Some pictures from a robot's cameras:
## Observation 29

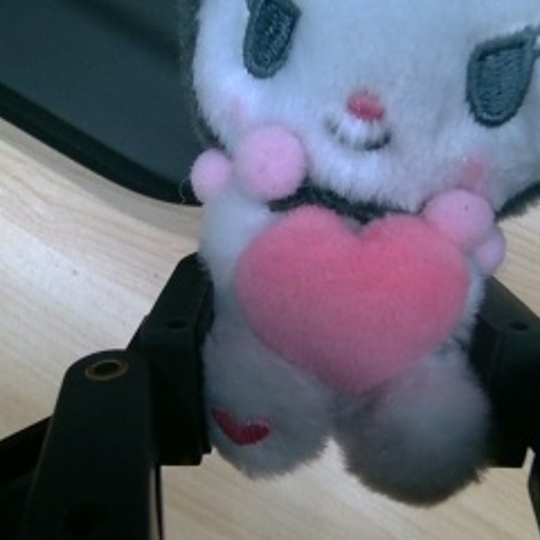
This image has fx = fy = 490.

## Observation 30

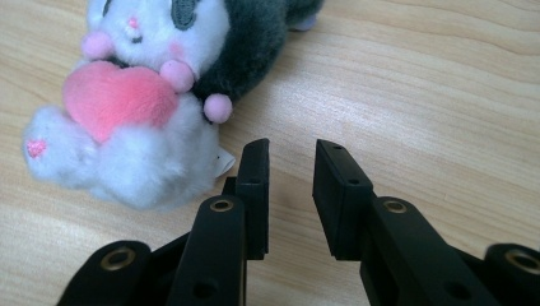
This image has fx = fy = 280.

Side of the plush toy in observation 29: right.
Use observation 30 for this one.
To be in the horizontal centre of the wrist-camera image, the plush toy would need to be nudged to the right.
